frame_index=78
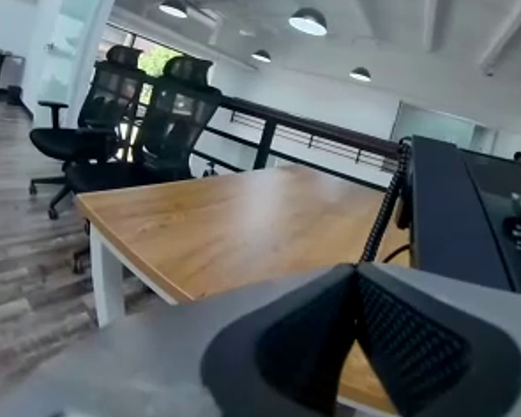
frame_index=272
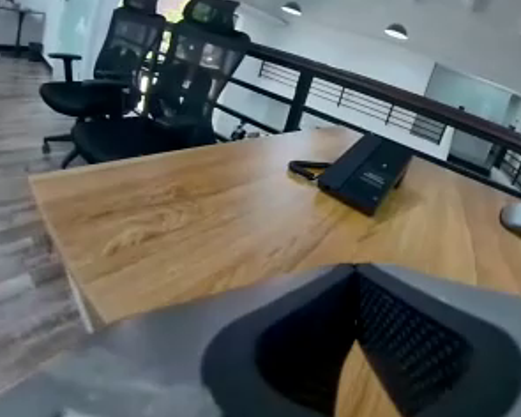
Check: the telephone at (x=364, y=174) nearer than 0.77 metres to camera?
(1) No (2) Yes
(2) Yes
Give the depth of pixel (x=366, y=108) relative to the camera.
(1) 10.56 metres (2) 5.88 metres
(2) 5.88 metres
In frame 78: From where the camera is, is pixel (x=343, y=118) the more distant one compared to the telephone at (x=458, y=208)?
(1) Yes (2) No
(1) Yes
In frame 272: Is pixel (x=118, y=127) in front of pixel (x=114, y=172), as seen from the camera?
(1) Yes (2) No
(2) No
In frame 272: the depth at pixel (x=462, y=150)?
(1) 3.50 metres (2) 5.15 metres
(2) 5.15 metres
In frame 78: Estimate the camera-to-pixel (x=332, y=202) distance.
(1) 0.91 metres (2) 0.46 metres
(1) 0.91 metres
